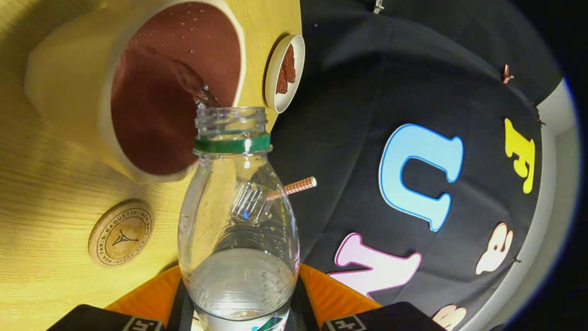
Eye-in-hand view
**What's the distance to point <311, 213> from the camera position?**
The camera is 60.8 cm from point <311, 213>.

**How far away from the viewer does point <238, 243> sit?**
Depth: 8.5 cm.

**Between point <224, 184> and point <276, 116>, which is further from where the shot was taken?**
My answer is point <276, 116>.

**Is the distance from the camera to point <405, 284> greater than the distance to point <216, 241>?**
yes

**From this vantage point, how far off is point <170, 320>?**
Maybe 6.5 cm.

